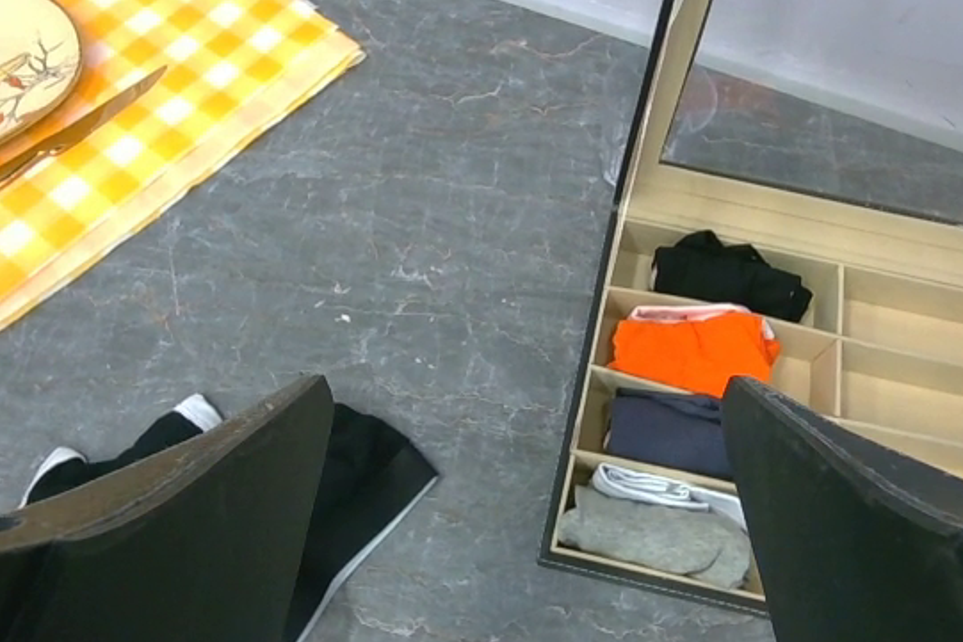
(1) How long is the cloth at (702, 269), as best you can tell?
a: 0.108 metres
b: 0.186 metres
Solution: a: 0.108 metres
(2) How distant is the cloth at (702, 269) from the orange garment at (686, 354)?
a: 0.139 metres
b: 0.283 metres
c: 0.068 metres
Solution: c: 0.068 metres
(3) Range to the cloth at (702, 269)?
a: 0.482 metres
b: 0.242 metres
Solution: a: 0.482 metres
